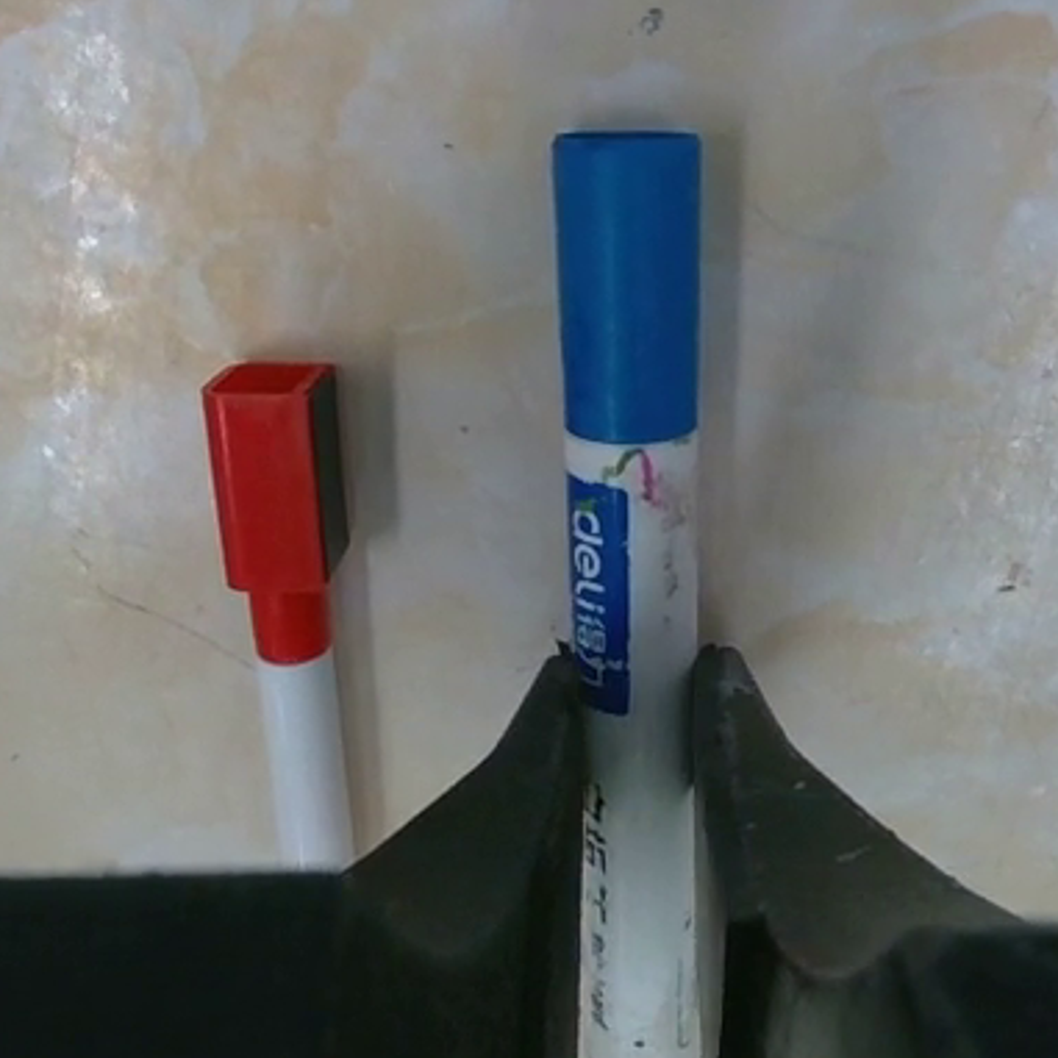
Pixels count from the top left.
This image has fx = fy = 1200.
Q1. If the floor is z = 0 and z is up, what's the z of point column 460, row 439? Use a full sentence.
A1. Point column 460, row 439 is 0.0 inches above the floor.

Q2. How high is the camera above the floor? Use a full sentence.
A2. The camera is 5.3 inches above the floor.

